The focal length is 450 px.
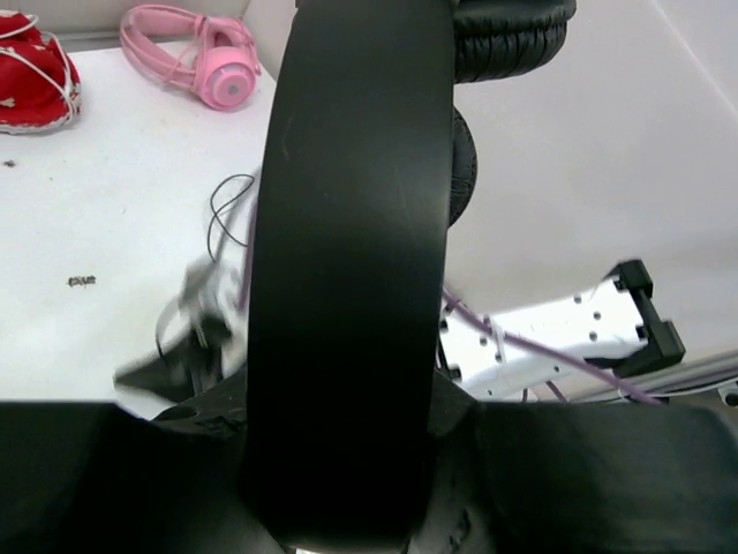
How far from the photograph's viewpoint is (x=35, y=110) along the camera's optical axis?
54.8cm

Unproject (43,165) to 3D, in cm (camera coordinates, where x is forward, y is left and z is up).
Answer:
(55.9, 40.7, 14.4)

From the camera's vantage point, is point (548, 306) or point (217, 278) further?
point (548, 306)

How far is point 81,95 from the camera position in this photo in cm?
63.5

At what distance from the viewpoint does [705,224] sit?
65.6 centimetres

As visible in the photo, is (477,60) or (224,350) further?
(224,350)

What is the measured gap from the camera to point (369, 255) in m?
0.059

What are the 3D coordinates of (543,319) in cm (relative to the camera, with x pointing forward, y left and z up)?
(40.1, -15.5, -3.4)

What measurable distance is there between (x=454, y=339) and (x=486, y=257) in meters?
0.517

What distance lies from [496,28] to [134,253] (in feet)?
1.928

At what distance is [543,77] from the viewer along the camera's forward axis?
684 millimetres

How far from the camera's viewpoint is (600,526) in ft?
0.098

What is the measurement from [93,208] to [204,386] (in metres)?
0.374

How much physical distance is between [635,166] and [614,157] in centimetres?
3.4

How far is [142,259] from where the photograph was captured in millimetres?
584

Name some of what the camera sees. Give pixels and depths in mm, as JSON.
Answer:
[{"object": "headband", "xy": [346, 289], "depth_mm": 60}]

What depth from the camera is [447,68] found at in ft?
0.218

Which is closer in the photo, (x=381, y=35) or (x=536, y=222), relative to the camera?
(x=381, y=35)
